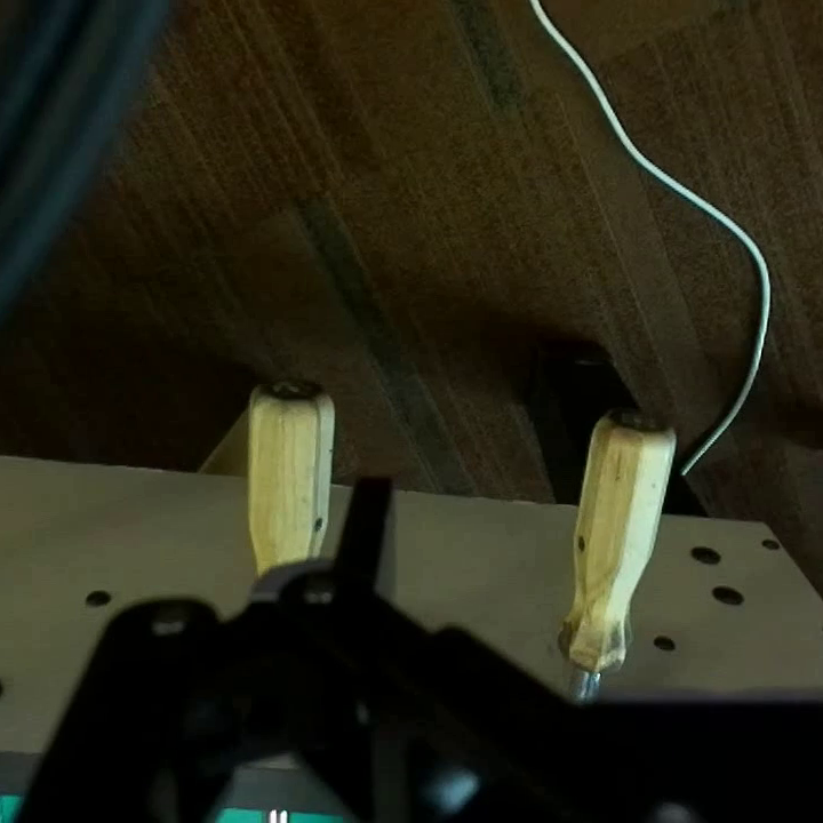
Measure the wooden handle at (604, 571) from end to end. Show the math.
True span ≈ 12.5 cm
Endpoints: (582, 669), (640, 413)
Apparent span = √((640 − 582)² + (669 − 413)²) = 262 px
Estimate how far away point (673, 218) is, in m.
1.169
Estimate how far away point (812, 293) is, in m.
1.219
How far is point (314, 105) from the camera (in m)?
1.093
